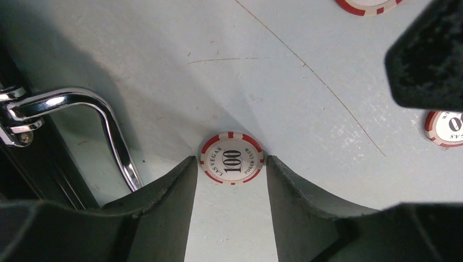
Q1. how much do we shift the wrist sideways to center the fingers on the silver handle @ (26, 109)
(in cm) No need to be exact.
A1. left: 9 centimeters

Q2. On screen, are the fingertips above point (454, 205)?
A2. yes

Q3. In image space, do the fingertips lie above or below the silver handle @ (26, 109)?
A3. below

